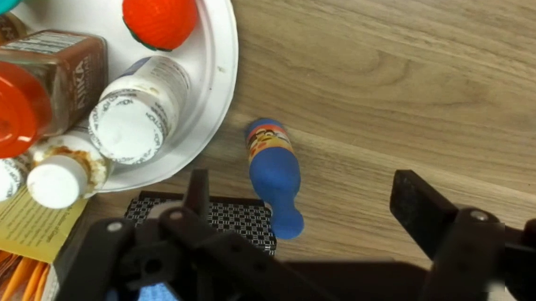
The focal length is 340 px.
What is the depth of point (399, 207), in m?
0.153
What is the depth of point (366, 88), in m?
0.264
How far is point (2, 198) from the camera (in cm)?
19.4
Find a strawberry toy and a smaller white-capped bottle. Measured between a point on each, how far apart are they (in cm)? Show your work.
Strawberry toy: pixel (160, 12), depth: about 19.3 cm
Smaller white-capped bottle: pixel (57, 181), depth: about 17.8 cm
Offset in the image plane: about 10.5 cm
Depth offset = 19.3 - 17.8 = 1.5 cm
Total distance = sqrt(offset in the image plane^2 + depth offset^2) = sqrt(10.5^2 + 1.5^2) = 10.6 cm
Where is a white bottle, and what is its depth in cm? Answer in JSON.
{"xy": [126, 127], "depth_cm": 17.8}
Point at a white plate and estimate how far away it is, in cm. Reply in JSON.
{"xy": [223, 57], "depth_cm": 23.2}
